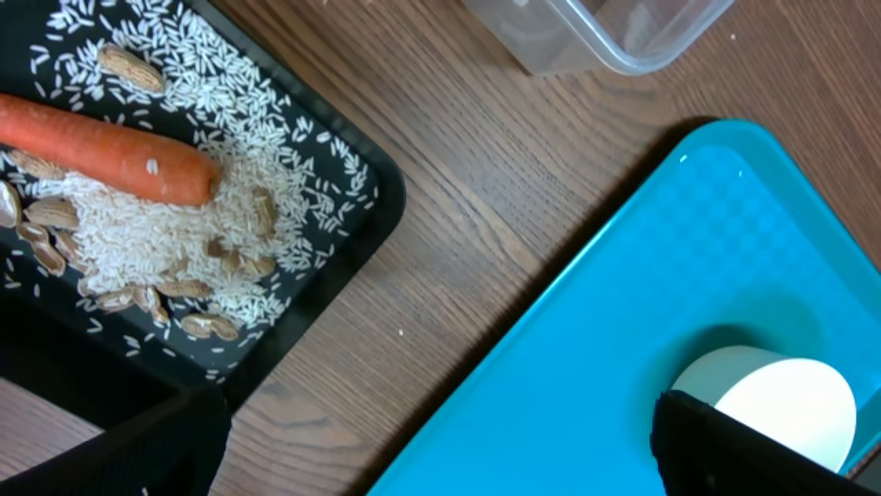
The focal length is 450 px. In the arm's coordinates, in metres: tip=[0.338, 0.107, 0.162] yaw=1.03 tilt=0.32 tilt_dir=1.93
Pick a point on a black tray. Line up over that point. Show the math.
Black tray: at (344, 262)
Going straight down, the gripper lands at: (382, 247)
Offset right in the picture ≈ -0.021 m
Offset up in the picture ≈ -0.006 m
Picture right, in the arm's axes = (cos(yaw), sin(yaw)) = (cos(1.03), sin(1.03)) = (0.515, 0.857)
Picture up, in the arm's axes = (-sin(yaw), cos(yaw)) = (-0.857, 0.515)
Move = offset right * picture right + offset up * picture up = -0.021 * (0.515, 0.857) + (-0.006) * (-0.857, 0.515) = (-0.006, -0.021) m
Goal = tip + move = (0.338, 0.107) + (-0.006, -0.021) = (0.332, 0.086) m
Distance to move = sqrt((-0.006)^2 + (-0.021)^2) = 0.022 m
Lined up to begin with (within 0.02 m)? 0.022 >= 0.02, so no
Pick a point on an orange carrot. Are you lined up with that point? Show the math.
Orange carrot: at (112, 145)
Going straight down, the gripper lands at: (382, 247)
Offset right in the picture ≈ -0.121 m
Offset up in the picture ≈ 0.056 m
Picture right, in the arm's axes = (cos(yaw), sin(yaw)) = (cos(1.03), sin(1.03)) = (0.515, 0.857)
Picture up, in the arm's axes = (-sin(yaw), cos(yaw)) = (-0.857, 0.515)
Move = offset right * picture right + offset up * picture up = -0.121 * (0.515, 0.857) + 0.056 * (-0.857, 0.515) = (-0.110, -0.075) m
Goal = tip + move = (0.338, 0.107) + (-0.110, -0.075) = (0.228, 0.032) m
Distance to move = sqrt((-0.110)^2 + (-0.075)^2) = 0.133 m
Lined up (within 0.02 m)? 0.133 >= 0.02, so no
